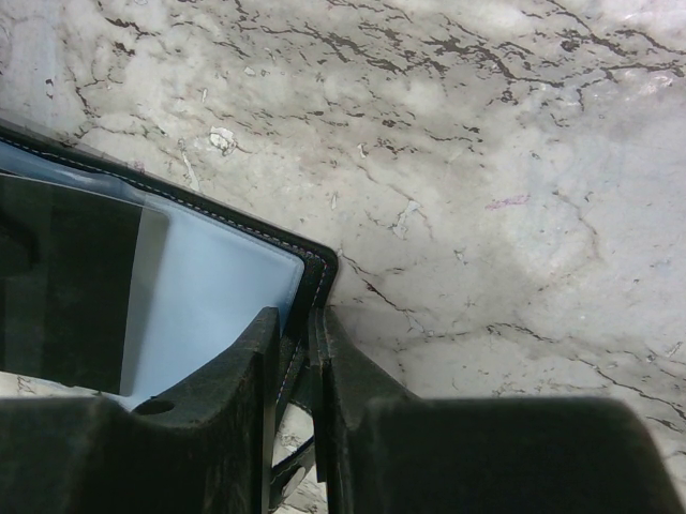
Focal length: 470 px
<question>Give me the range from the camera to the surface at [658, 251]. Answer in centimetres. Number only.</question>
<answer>12.2</answer>
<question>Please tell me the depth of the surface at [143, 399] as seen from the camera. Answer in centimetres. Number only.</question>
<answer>18.0</answer>
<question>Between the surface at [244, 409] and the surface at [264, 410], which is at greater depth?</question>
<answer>surface at [264, 410]</answer>
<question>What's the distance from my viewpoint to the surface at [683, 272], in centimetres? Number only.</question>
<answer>12.2</answer>
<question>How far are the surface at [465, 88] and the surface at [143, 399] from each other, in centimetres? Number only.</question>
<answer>16.1</answer>
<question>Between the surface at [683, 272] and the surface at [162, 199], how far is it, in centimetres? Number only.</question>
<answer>14.9</answer>
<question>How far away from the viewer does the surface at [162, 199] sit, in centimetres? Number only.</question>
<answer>14.6</answer>
